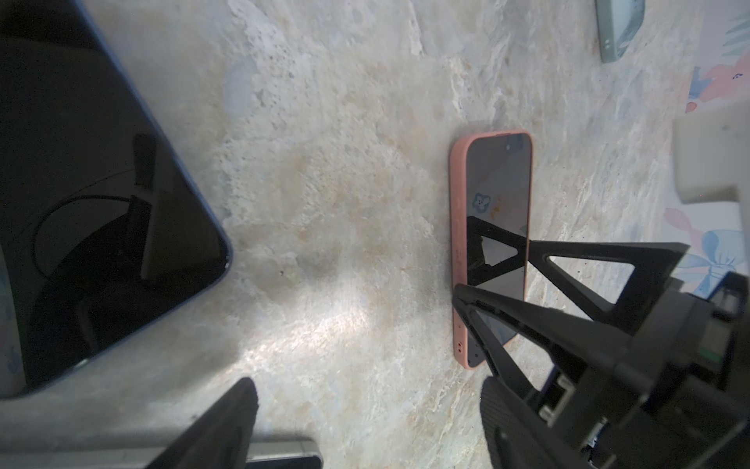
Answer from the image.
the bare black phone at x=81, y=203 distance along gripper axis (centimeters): 0.8
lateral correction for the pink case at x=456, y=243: right
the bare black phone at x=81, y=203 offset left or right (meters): 0.078 left
